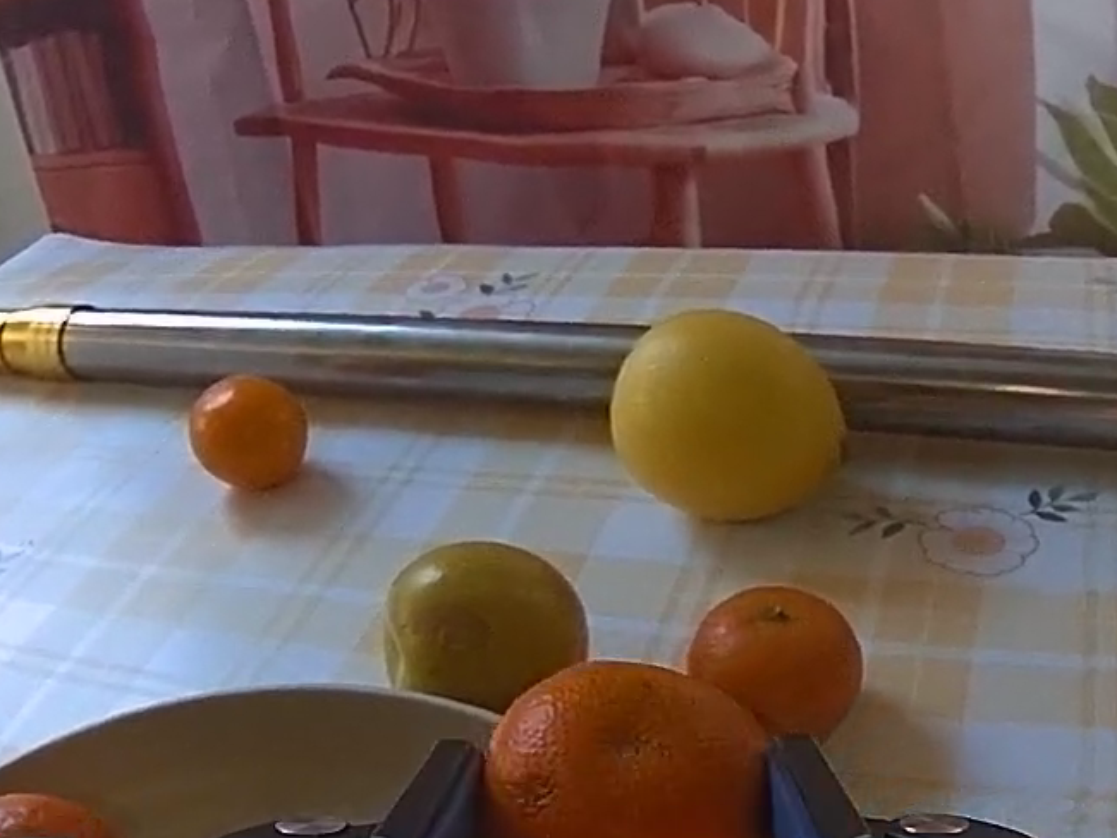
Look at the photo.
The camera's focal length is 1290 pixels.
- the large yellow citrus located at (726, 418) width across: 0.062 m
- estimated 3D distance, the greenish-yellow fruit located at (487, 619) to the plate located at (181, 773): 0.077 m
- breadth of the greenish-yellow fruit located at (487, 619): 0.044 m
- nearer to lens (the large yellow citrus located at (726, 418) / the plate located at (181, 773)): the plate
- depth of the greenish-yellow fruit located at (487, 619): 0.269 m
